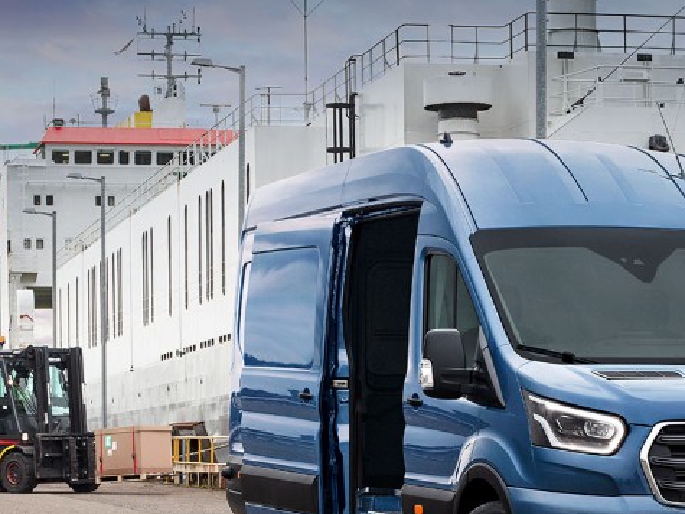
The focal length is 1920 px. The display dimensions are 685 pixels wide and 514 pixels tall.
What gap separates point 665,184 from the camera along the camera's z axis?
10.4 meters

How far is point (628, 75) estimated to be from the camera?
3273cm

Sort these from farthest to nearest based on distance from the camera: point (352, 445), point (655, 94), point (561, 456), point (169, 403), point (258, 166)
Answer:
point (169, 403) → point (258, 166) → point (655, 94) → point (352, 445) → point (561, 456)

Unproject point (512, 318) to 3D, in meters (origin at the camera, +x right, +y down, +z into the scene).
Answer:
(0.83, 0.30, 9.41)

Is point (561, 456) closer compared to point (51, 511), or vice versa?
point (561, 456)

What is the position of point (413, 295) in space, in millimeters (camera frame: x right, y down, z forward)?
(379, 206, 10346)

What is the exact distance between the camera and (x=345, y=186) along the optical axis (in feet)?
37.5

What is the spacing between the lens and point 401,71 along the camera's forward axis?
1402 inches

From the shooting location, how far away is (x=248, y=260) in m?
13.0

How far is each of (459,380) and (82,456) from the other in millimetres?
23360

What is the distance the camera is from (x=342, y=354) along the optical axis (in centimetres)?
1112

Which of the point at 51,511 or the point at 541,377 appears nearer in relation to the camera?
the point at 541,377

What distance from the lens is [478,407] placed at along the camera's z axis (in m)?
9.44

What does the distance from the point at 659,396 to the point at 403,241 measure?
123 inches

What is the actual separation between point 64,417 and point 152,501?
5633mm

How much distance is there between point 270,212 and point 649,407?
453 centimetres

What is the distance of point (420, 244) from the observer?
409 inches

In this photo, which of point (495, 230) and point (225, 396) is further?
point (225, 396)

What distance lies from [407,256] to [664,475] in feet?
10.7

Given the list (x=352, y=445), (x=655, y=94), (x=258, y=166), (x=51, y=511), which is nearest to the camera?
(x=352, y=445)

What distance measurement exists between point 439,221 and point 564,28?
2445 cm

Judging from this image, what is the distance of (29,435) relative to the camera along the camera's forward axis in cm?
3270

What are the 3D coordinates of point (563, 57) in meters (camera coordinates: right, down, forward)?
(3.85, -3.48, 33.75)
